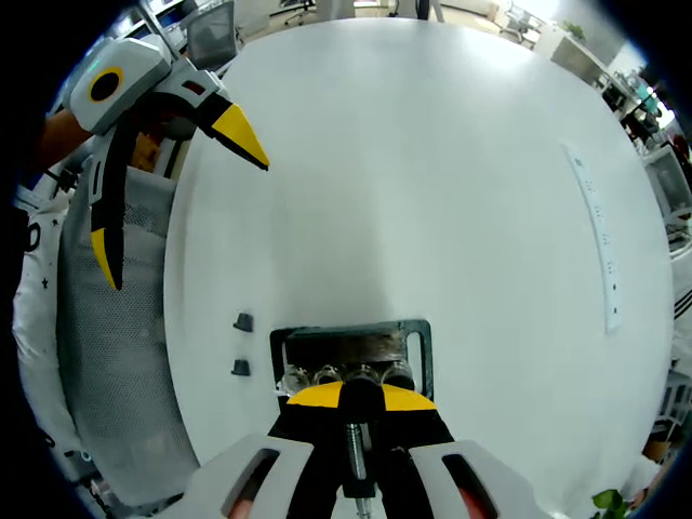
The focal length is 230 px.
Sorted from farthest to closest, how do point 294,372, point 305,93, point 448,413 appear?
point 305,93 > point 448,413 > point 294,372

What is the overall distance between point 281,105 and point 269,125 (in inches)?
1.61

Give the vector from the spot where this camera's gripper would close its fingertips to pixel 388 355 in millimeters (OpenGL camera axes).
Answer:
(16, 10, -15)

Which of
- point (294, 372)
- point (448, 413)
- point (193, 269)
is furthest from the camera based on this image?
point (193, 269)

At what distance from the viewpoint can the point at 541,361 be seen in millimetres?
170

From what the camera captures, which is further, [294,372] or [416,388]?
[416,388]

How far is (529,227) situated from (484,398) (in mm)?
180

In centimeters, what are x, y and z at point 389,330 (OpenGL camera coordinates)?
(2.2, -3.7, -14.8)

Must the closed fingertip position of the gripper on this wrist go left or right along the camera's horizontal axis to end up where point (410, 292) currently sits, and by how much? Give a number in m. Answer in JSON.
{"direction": "right", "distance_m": 0.041}

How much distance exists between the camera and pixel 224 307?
19.7cm

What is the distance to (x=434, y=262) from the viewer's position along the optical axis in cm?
19.1

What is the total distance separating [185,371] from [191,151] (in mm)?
295

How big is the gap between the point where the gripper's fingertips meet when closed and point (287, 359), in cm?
5.5

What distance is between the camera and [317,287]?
0.194m

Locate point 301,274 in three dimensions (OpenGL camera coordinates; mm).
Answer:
(-49, 1, -197)

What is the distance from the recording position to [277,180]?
0.212 meters

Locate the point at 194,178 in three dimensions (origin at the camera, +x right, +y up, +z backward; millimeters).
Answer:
(-212, 125, -223)

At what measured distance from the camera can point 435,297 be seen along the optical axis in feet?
0.614

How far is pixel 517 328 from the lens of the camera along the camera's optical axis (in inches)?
7.00

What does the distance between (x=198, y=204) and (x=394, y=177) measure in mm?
225

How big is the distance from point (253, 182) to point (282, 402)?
0.224 meters

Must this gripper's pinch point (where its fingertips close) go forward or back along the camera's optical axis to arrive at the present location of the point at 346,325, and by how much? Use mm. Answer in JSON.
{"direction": "forward", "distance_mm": 63}

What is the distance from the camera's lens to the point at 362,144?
21.2 centimetres

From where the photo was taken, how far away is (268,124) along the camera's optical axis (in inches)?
8.89

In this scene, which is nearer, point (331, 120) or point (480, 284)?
point (480, 284)

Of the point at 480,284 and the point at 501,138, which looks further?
the point at 501,138

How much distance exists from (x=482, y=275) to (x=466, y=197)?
7.8 centimetres
